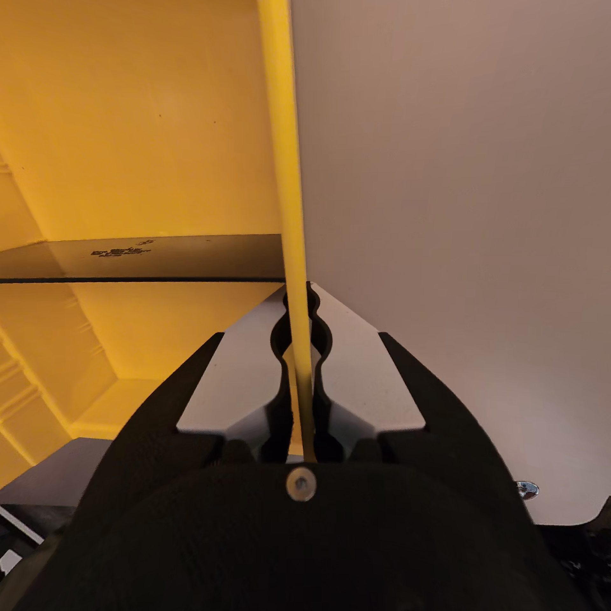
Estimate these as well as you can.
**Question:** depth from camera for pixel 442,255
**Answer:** 160 millimeters

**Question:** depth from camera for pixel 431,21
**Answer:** 115 millimeters

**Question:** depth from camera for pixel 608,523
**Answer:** 1260 millimeters

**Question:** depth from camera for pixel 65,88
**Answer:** 136 millimeters

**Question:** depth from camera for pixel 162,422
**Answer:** 65 millimeters

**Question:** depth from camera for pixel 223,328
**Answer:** 192 millimeters

